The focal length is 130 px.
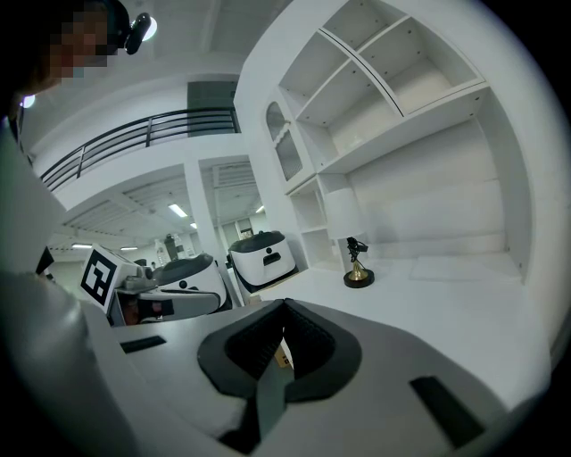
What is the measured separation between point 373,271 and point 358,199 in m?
0.41

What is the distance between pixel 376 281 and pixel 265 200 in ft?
5.17

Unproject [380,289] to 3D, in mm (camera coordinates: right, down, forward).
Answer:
(339, 216, 405)

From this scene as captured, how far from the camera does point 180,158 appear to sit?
149.5cm

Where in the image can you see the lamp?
[349, 236]

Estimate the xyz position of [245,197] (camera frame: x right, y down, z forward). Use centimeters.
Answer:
(-113.6, -89.7, 364.1)

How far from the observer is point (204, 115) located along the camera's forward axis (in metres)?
1.88

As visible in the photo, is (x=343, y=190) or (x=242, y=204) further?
(x=242, y=204)

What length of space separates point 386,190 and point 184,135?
2939mm

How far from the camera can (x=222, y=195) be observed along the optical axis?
3.29 m

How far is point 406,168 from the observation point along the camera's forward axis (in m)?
0.45

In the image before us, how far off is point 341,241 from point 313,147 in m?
0.48

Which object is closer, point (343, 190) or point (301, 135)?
point (343, 190)

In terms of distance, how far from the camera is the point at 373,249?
679 mm

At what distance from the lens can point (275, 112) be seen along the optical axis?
680 millimetres

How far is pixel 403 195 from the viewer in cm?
49.9

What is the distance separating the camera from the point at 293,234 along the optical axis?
52.77 inches

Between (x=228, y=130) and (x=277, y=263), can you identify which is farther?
(x=228, y=130)
